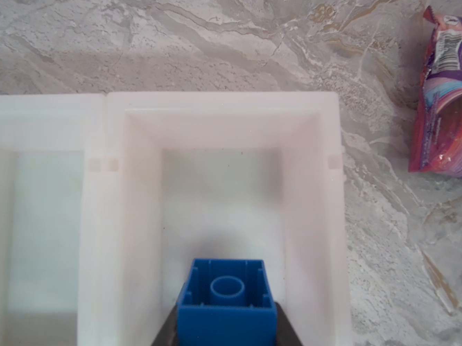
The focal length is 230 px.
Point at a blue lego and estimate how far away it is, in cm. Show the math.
Position in the image: (227, 310)
Endpoints: (177, 327), (276, 327)
Size in pixels = 276 - 177 = 99 px
Physical size ≈ 3.1 cm
Depth = focal length × physical size / size in pixels = 230 × 3.1 / 99 = 7.2 cm
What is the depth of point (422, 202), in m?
0.197
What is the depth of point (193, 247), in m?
0.187
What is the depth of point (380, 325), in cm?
18.8
